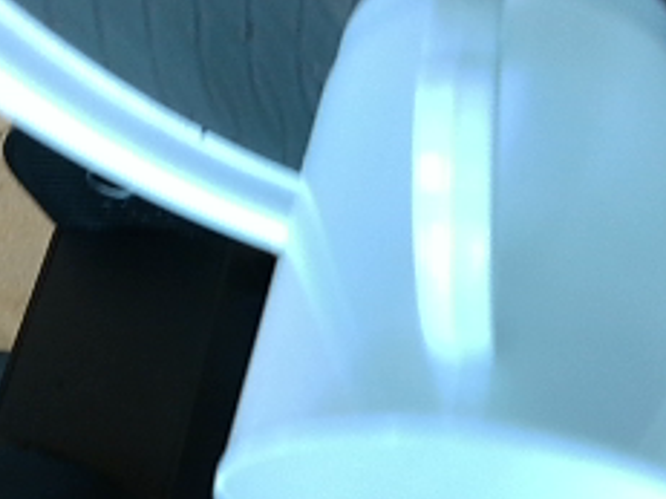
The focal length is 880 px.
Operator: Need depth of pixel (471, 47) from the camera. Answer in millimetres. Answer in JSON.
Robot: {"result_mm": 85}
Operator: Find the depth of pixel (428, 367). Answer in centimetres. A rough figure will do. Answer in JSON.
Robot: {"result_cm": 10}
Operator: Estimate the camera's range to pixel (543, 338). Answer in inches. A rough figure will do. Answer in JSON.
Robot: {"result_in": 4}
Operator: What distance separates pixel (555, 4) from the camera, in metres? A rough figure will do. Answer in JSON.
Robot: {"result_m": 0.13}
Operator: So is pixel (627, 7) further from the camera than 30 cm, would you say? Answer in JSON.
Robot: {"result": false}
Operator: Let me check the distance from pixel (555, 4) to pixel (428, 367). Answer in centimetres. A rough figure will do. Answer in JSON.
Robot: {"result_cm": 6}
